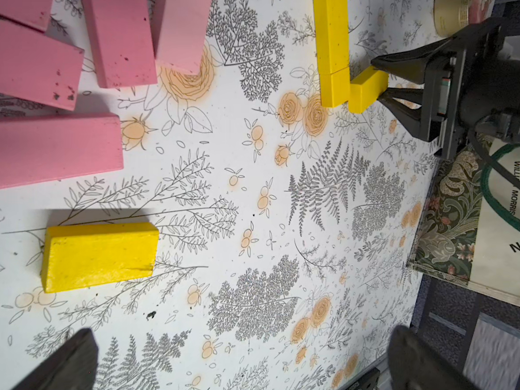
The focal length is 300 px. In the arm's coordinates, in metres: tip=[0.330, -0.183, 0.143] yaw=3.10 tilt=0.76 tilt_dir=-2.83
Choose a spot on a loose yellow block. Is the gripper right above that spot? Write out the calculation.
Loose yellow block: pixel (98, 256)
Where the gripper would land: (114, 230)
Error right in the picture: about -0.009 m
Error up in the picture: about -0.012 m
Picture right, in the arm's axes = (cos(yaw), sin(yaw)) = (cos(3.10), sin(3.10)) = (-0.999, 0.042)
Picture up, in the arm's axes = (-sin(yaw), cos(yaw)) = (-0.042, -0.999)
Move = error right * picture right + error up * picture up = -0.009 * (-0.999, 0.042) + (-0.012) * (-0.042, -0.999) = (0.009, 0.012) m
Goal = tip + move = (0.330, -0.183) + (0.009, 0.012) = (0.339, -0.171) m
Distance to move = sqrt(0.009^2 + 0.012^2) = 0.015 m
Lined up (within 0.02 m)? 0.015 < 0.02, so yes
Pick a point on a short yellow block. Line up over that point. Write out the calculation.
Short yellow block: pixel (368, 90)
Where the gripper would land: (114, 230)
Error right in the picture: about 0.263 m
Error up in the picture: about 0.076 m
Picture right, in the arm's axes = (cos(yaw), sin(yaw)) = (cos(3.10), sin(3.10)) = (-0.999, 0.042)
Picture up, in the arm's axes = (-sin(yaw), cos(yaw)) = (-0.042, -0.999)
Move = error right * picture right + error up * picture up = 0.263 * (-0.999, 0.042) + 0.076 * (-0.042, -0.999) = (-0.266, -0.065) m
Goal = tip + move = (0.330, -0.183) + (-0.266, -0.065) = (0.064, -0.248) m
Distance to move = sqrt((-0.266)^2 + (-0.065)^2) = 0.274 m
Lined up before the move (within 0.02 m)? 0.274 >= 0.02, so no
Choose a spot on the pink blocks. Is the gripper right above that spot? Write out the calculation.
Pink blocks: pixel (113, 18)
Where the gripper would land: (114, 230)
Error right in the picture: about 0.008 m
Error up in the picture: about 0.106 m
Picture right, in the arm's axes = (cos(yaw), sin(yaw)) = (cos(3.10), sin(3.10)) = (-0.999, 0.042)
Picture up, in the arm's axes = (-sin(yaw), cos(yaw)) = (-0.042, -0.999)
Move = error right * picture right + error up * picture up = 0.008 * (-0.999, 0.042) + 0.106 * (-0.042, -0.999) = (-0.012, -0.106) m
Goal = tip + move = (0.330, -0.183) + (-0.012, -0.106) = (0.318, -0.289) m
Distance to move = sqrt((-0.012)^2 + (-0.106)^2) = 0.107 m
Lined up (within 0.02 m)? 0.107 >= 0.02, so no
